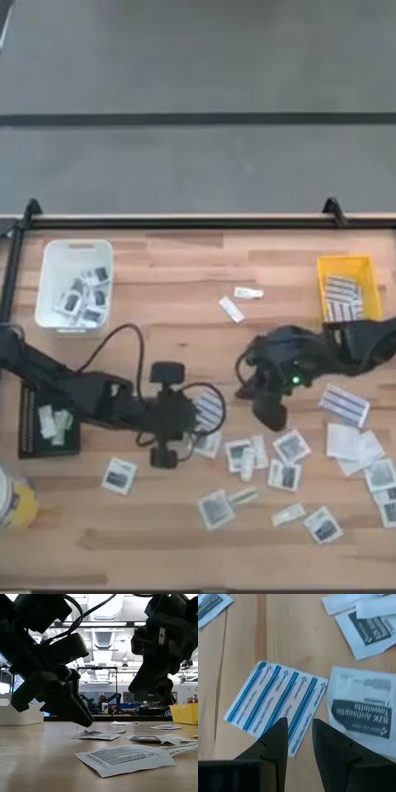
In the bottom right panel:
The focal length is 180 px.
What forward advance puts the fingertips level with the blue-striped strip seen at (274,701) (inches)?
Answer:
1.1in.
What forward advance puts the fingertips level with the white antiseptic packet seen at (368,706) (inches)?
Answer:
0.5in.
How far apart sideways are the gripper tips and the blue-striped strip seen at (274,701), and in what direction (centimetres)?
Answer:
Left by 1.8cm.
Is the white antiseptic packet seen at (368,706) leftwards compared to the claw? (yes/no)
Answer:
No.
